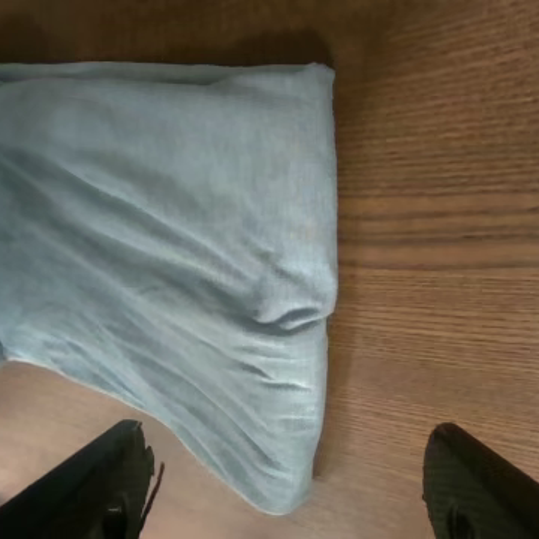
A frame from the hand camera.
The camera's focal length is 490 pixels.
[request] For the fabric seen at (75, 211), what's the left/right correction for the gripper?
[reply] 4.4 in to the left
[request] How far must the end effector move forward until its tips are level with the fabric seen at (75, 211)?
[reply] Approximately 6.7 in
